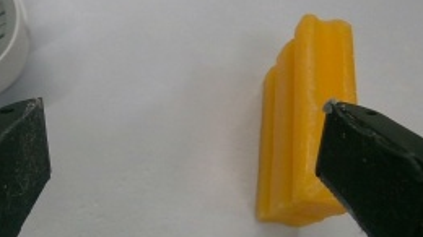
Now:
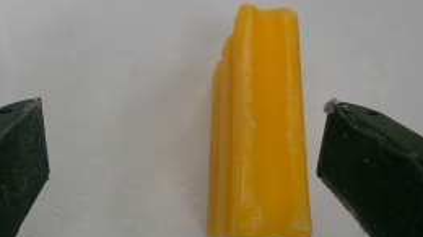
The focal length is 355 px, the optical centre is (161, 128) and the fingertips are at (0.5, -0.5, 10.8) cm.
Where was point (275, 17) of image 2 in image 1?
[333, 26]
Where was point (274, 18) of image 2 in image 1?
[331, 27]
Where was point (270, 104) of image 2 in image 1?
[330, 94]
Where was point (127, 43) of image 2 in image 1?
[189, 46]
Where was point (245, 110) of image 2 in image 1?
[309, 96]
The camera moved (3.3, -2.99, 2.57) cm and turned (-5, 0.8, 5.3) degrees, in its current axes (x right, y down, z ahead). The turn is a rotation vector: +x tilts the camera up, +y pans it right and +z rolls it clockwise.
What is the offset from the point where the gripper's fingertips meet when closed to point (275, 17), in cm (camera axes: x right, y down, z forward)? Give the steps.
Match in image 1: (333, 26)
Lens distortion: small
With the camera's turn undone = (333, 26) rotated by (5, -0.8, -5.3) degrees = (320, -23)
Parallax in x = 320 − 275 = 45 px
Pixels from centre = 320 − 161 = 159 px
Depth = (focal length × move right − pixels from centre × move ahead) ÷ parallax = (355 × 3.3 − 159 × 2.57) ÷ 45 = (1171.5 − 408.63) ÷ 45 = 762.87 ÷ 45 = 17.0 cm
Right of the camera = (x − centre x) × depth ÷ focal length = (275 − 161) × 17.0 ÷ 355 = 5.5 cm
Down from the camera = (y − centre y) × depth ÷ focal length = (17 − 128) × 17.0 ÷ 355 = -5.3 cm
Offset = (right, down, depth) − fingertips = (5.5, -5.3, 17.0) − (0.5, -0.5, 10.8) = (5.0, -4.8, 6.2) cm
If I closed now, would that point be between the fingertips? no
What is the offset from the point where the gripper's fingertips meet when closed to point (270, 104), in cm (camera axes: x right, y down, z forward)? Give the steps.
Match in image 1: (330, 94)
Lens distortion: small
With the camera's turn undone = (330, 94) rotated by (5, -0.8, -5.3) degrees = (321, 47)
Parallax in y = 47 − 104 = -57 px
Pixels from centre = 47 − 128 = -81 px
Depth = (focal length × move down − pixels from centre × move ahead) ÷ parallax = (355 × (-2.99) − (-81) × 2.57) ÷ (-57) = (-1061.45 − (-208.17)) ÷ (-57) = -853.28 ÷ (-57) = 15.0 cm
Right of the camera = (x − centre x) × depth ÷ focal length = (270 − 161) × 15.0 ÷ 355 = 4.6 cm
Down from the camera = (y − centre y) × depth ÷ focal length = (104 − 128) × 15.0 ÷ 355 = -1.0 cm
Offset = (right, down, depth) − fingertips = (4.6, -1.0, 15.0) − (0.5, -0.5, 10.8) = (4.1, -0.5, 4.2) cm
If I closed now, would that point be between the fingertips? no
